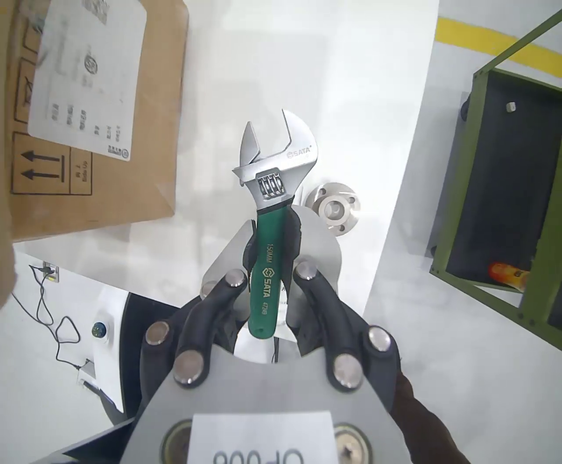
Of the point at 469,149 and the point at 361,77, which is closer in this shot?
the point at 361,77

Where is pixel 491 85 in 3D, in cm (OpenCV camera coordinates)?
(67.2, -42.2, 57.1)

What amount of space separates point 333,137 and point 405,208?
70.0cm

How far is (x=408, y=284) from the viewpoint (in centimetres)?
78.9

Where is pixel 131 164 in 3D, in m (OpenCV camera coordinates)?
(-0.123, -0.050, 0.179)

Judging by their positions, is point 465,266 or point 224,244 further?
point 465,266

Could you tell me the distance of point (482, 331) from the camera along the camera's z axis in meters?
0.765

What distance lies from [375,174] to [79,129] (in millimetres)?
243

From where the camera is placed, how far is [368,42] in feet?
0.649

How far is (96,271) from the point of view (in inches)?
10.91

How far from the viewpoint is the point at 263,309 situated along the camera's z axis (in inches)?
5.05

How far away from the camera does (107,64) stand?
143 millimetres

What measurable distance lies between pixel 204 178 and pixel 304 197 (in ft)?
0.374

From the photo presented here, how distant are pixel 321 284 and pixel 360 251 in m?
0.155

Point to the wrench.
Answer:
(274, 158)

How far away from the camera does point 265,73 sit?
217 millimetres

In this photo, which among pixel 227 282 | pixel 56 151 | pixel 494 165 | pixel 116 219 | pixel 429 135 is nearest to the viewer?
pixel 227 282

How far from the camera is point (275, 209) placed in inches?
4.76
